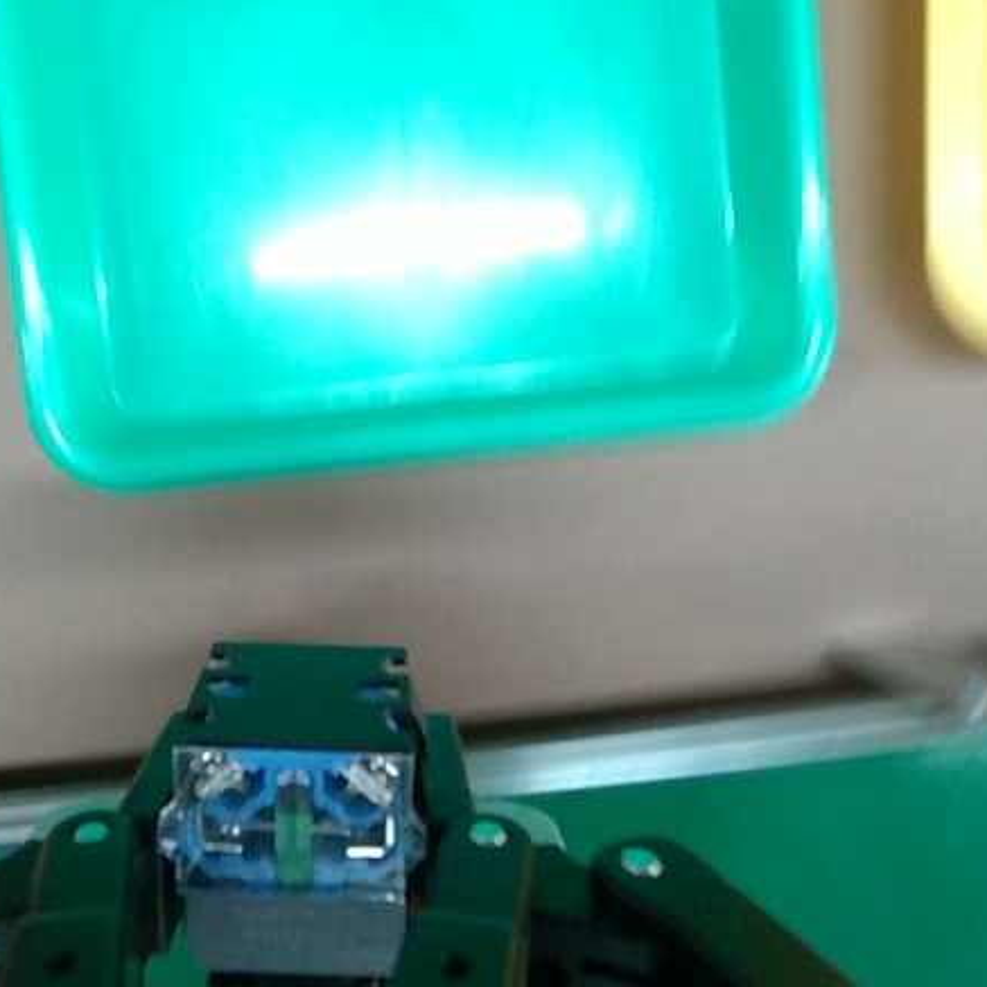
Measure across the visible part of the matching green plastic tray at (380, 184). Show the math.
Real span: about 25.3 cm
Opposite edges: (3, 198), (821, 145)
Span in pixels = sqrt((821 - 3)^2 + (198 - 145)^2) = 820 px
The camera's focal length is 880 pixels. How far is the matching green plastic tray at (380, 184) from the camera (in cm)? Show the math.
Distance = focal length * real span / span in pixels = 880 * 25.3 / 820 = 27.2 cm
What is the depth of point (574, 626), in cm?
30.4
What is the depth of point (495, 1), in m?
0.285
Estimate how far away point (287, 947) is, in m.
0.122
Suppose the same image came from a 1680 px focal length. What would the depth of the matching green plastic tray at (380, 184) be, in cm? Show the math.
Distance = focal length * real span / span in pixels = 1680 * 25.3 / 820 = 51.8 cm
